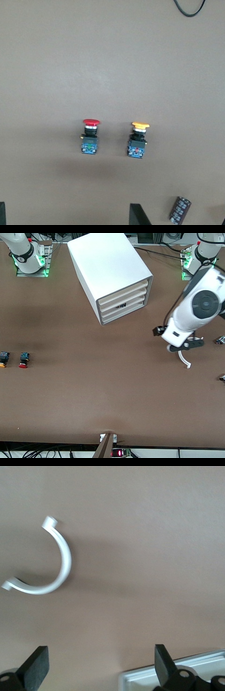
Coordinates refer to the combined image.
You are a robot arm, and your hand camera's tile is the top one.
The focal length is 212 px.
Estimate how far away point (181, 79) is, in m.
0.478
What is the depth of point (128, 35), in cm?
47.0
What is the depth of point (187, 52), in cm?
46.9
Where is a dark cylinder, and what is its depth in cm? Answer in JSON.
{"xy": [180, 210], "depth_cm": 49.6}
